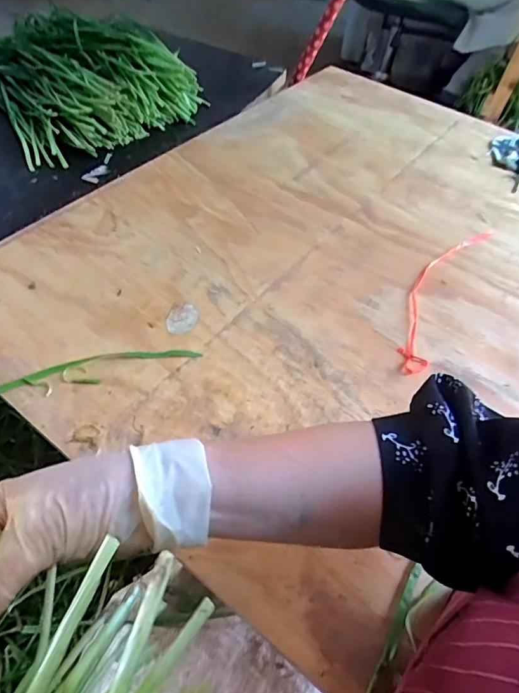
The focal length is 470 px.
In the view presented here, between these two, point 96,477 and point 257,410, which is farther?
point 257,410

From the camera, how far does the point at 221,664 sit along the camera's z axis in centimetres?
36.8

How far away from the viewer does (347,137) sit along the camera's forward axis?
0.85m

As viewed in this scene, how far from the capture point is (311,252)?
608mm

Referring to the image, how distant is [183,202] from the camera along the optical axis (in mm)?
651

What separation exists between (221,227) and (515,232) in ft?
1.43

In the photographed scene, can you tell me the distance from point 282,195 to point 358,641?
1.839 feet

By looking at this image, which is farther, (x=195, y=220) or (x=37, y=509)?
(x=195, y=220)

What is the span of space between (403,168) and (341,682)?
2.377ft

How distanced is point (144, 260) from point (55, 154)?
0.30 metres

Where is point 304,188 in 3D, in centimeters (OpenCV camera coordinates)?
(6.6, -23.7, 70.8)

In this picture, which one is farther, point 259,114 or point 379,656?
point 259,114

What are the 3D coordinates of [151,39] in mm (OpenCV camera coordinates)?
(-180, -508, 776)

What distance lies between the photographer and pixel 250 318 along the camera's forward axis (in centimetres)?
52.8

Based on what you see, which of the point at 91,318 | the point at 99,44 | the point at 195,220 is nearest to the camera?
the point at 91,318

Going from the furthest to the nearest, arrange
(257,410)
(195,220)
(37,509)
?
1. (195,220)
2. (257,410)
3. (37,509)

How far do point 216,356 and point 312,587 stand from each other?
23.6 centimetres

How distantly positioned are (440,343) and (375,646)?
1.051 ft

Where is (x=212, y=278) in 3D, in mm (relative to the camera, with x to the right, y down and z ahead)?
(-57, -82, 566)

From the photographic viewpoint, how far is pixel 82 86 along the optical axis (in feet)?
2.38

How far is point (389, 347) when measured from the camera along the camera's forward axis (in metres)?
0.53

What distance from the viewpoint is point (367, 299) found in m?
0.57

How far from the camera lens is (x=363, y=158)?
30.91 inches
